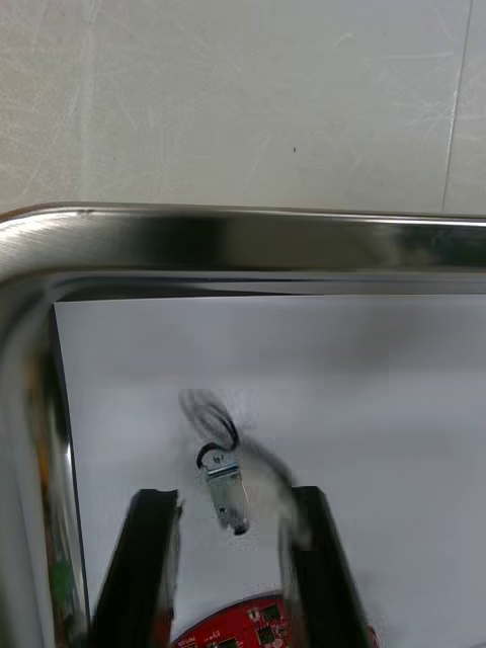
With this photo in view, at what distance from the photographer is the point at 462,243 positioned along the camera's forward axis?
0.083m

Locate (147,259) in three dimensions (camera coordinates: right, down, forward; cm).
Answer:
(-1.6, -1.0, 7.4)

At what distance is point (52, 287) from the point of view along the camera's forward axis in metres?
0.084

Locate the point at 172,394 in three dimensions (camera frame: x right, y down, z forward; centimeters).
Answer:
(-1.7, 2.3, 11.3)

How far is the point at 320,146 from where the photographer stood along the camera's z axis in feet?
0.339

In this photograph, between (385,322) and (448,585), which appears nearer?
(385,322)

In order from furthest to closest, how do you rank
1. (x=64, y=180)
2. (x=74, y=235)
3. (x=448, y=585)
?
(x=448, y=585), (x=64, y=180), (x=74, y=235)

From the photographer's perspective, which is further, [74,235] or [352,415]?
[352,415]

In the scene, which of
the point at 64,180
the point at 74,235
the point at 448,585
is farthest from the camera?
the point at 448,585

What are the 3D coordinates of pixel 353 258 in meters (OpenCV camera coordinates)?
(0.024, -0.011, 0.080)

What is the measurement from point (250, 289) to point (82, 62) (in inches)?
2.63

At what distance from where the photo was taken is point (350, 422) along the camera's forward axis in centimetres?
12.6

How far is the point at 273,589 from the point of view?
14.1 centimetres

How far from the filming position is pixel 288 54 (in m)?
0.096

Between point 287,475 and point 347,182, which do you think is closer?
point 347,182

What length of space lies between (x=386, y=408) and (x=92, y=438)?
9.0 centimetres

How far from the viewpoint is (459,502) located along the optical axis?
14.3 cm

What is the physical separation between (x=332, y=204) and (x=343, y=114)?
22 mm

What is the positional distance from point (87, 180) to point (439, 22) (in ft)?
0.318

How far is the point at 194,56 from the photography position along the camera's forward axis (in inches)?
3.68

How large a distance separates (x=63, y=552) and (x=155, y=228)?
105 mm

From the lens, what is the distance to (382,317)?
4.61 inches

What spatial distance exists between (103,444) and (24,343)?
0.124 feet
